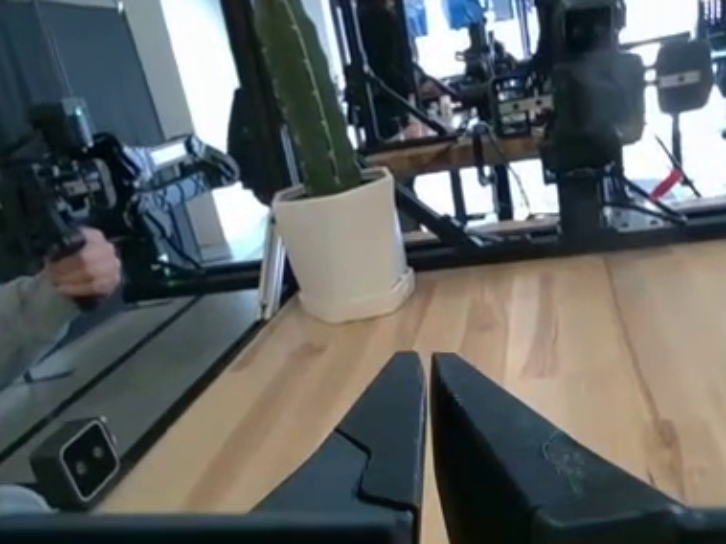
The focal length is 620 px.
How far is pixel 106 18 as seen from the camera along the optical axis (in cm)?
394.6

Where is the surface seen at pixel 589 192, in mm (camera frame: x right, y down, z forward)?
(257, -90, 707)

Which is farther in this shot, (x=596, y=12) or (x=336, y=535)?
(x=596, y=12)

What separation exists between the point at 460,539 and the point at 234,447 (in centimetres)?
42.3

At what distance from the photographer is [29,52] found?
11.180 feet

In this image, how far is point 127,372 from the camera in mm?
667

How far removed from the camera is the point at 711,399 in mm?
414

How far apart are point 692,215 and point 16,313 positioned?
29.43 inches

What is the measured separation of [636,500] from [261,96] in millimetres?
759

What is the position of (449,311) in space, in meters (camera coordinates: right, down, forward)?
(0.090, 0.041, 0.650)

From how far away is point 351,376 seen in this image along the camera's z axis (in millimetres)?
551

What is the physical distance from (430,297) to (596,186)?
0.745ft

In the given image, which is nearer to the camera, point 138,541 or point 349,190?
point 138,541

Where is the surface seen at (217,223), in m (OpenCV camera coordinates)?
(-0.979, -0.328, 4.265)

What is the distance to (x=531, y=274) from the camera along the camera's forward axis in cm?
70.0

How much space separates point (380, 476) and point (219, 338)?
26.40 inches

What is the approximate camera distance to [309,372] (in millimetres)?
577

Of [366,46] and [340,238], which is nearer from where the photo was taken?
[340,238]

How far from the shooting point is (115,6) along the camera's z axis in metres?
3.995

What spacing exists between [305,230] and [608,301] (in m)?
0.307

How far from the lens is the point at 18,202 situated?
0.619m

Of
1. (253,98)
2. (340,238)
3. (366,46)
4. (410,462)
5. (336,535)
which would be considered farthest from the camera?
(366,46)

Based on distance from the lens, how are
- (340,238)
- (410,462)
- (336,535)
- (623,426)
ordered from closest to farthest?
(336,535) < (410,462) < (623,426) < (340,238)
